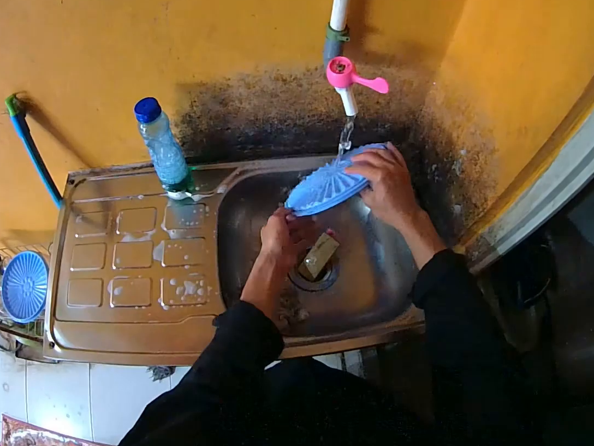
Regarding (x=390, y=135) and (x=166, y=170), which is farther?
(x=390, y=135)

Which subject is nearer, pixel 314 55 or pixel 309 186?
pixel 314 55

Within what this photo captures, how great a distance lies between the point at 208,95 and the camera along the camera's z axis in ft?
1.705

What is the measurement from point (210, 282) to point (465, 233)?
442mm

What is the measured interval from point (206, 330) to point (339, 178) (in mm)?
320

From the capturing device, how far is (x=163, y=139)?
1.692ft

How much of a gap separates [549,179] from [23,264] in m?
1.172

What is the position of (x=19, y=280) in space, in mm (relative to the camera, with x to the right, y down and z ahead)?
(-767, 176, 693)

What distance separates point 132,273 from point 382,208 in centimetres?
43.4

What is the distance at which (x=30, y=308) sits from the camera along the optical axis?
26.20 inches

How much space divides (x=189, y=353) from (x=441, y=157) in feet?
1.830

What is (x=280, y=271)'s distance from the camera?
0.485 meters

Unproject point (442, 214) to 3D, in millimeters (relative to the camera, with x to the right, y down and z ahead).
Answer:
(275, -13, 595)

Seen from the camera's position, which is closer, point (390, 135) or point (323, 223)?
point (390, 135)

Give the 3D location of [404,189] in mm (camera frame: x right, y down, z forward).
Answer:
(153, -46, 460)

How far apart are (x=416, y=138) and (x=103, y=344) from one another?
0.716 metres

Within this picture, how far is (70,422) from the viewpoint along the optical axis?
3.489 feet

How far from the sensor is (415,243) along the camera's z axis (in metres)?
0.437

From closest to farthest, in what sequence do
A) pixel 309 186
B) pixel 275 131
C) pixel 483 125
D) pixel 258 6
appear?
pixel 258 6
pixel 483 125
pixel 309 186
pixel 275 131

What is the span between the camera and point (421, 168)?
0.656 meters

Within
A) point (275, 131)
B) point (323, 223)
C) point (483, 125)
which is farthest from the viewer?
point (323, 223)

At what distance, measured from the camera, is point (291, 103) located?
1.852 feet

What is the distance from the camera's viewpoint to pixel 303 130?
631 mm
